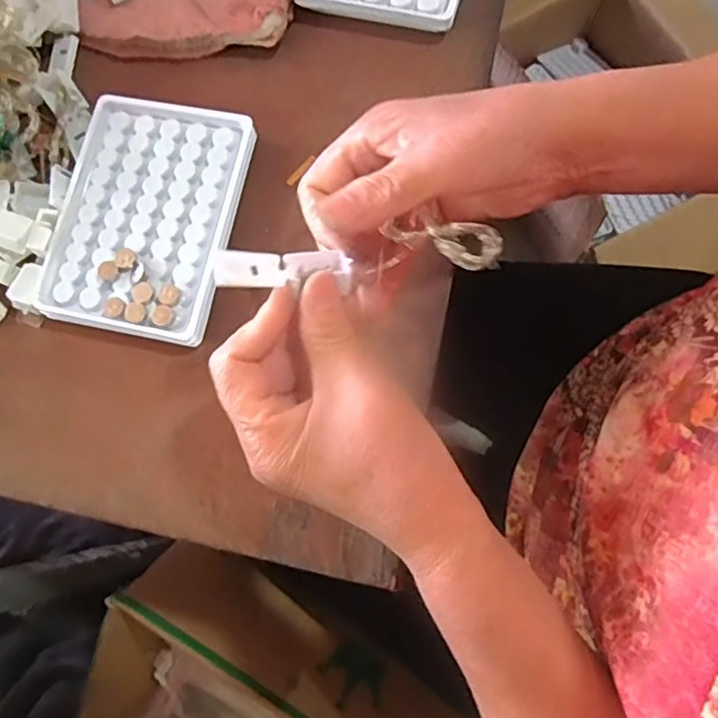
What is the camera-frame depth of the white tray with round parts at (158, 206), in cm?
34.2
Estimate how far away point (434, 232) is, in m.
0.26
